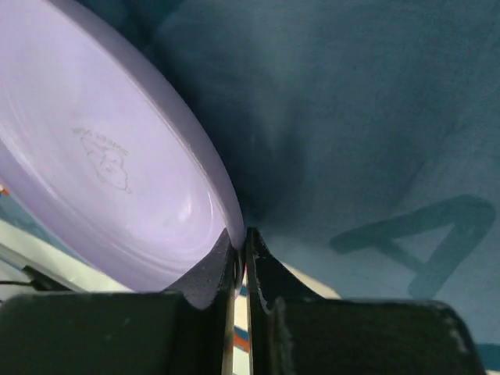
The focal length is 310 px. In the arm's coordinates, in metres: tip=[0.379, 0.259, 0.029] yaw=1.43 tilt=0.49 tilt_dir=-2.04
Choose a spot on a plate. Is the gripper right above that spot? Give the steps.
Plate: at (110, 180)
Where the gripper would land: (246, 226)
Offset right in the image ≈ -0.090 m
Offset up in the image ≈ -0.003 m
Image right, in the arm's axes = (cos(yaw), sin(yaw)) = (cos(1.43), sin(1.43)) = (0.140, 0.990)
Image up, in the arm's axes = (-sin(yaw), cos(yaw)) = (-0.990, 0.140)
Move = offset right × image right + offset up × image up = -0.090 × (0.140, 0.990) + (-0.003) × (-0.990, 0.140) = (-0.010, -0.090) m
New position = tip + move = (0.379, 0.259) + (-0.010, -0.090) = (0.369, 0.169) m
Length of the move = √((-0.010)² + (-0.090)²) = 0.091 m
Lined up (within 0.02 m)? 0.091 ≥ 0.02, so no
